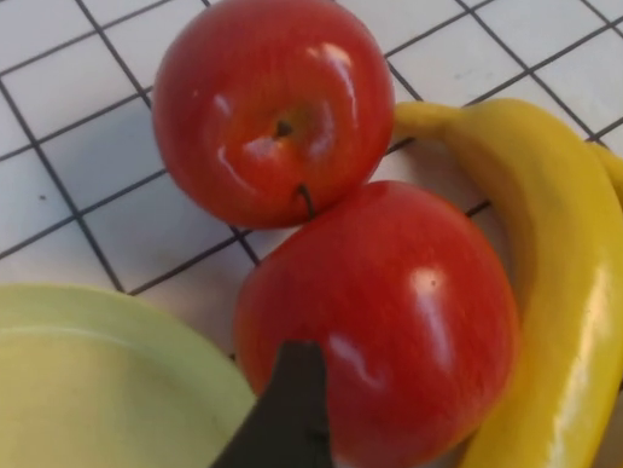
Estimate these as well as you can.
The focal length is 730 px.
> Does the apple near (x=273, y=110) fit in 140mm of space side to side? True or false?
True
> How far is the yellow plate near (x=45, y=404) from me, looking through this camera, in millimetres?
Roughly 252mm
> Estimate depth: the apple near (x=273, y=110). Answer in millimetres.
Roughly 204mm
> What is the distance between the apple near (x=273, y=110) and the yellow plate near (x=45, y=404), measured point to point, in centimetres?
Roughly 13.0cm
